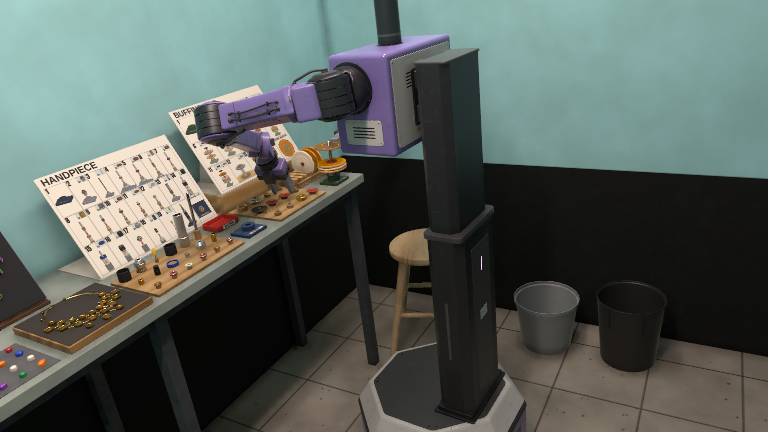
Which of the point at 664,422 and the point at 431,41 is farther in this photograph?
the point at 664,422

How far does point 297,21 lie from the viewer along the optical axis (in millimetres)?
2338

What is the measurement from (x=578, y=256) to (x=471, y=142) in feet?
3.659

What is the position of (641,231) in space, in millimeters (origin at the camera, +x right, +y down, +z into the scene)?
(981, 59, 2173)

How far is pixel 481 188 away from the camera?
1542 millimetres

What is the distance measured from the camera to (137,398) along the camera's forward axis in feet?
6.014

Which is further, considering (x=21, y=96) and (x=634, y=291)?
(x=634, y=291)

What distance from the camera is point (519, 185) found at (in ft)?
7.687

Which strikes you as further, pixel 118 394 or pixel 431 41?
pixel 118 394

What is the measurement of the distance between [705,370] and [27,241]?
225.4 cm

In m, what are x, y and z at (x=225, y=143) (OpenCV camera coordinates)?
(-0.376, -0.172, 1.353)

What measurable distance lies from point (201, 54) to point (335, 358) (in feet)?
4.310

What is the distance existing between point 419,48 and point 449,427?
1052 millimetres

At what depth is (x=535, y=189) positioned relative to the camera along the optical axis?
231.6cm

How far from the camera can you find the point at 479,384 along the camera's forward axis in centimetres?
165.9

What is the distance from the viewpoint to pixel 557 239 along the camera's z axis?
2354 mm

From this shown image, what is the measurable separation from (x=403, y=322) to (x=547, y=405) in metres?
0.785

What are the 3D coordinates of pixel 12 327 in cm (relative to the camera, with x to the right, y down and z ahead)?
(-84.3, 25.3, 129.4)

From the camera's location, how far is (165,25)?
1.787m

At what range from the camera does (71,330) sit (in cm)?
121.3

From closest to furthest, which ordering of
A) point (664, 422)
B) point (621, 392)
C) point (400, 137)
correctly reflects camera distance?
point (400, 137)
point (664, 422)
point (621, 392)

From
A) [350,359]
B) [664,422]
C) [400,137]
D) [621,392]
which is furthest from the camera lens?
[350,359]

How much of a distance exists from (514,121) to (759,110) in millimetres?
808
